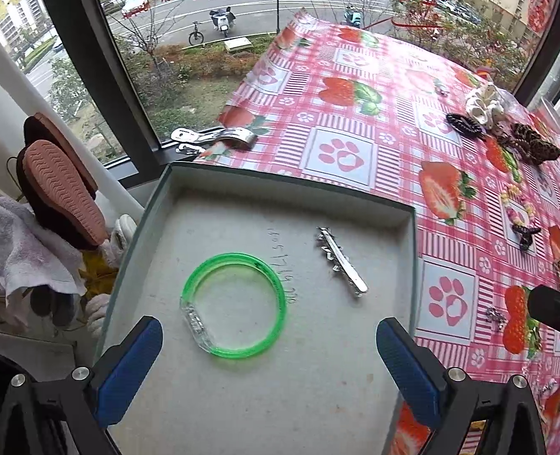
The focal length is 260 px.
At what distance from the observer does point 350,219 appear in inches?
8.44

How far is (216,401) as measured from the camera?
15.0 cm

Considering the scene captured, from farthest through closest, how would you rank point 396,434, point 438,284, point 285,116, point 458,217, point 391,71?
point 391,71 → point 285,116 → point 458,217 → point 438,284 → point 396,434

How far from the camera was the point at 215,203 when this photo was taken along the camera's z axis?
22.2cm

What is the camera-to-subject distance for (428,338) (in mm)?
176

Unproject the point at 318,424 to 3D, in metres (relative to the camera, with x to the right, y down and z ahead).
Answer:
(0.029, 0.140, 0.144)

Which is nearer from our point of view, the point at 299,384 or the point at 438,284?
the point at 299,384

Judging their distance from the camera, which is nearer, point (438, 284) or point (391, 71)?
point (438, 284)

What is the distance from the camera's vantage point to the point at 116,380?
5.9 cm

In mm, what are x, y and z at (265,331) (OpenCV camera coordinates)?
(-10, 75, 175)

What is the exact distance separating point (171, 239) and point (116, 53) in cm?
55.0

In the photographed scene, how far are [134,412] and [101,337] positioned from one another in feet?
0.23

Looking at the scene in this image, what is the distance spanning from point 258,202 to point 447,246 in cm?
18.5

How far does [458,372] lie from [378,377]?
120mm

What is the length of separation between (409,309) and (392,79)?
35.4cm

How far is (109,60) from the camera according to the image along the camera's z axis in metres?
0.38

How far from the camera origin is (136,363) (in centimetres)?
7.4

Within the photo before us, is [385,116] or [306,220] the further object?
[385,116]

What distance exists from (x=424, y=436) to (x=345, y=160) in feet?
0.89

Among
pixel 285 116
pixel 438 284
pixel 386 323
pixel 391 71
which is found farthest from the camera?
pixel 391 71

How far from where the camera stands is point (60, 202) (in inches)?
11.05

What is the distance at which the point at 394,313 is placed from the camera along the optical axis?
183 mm

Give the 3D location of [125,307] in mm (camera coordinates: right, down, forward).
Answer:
(-117, 60, 164)
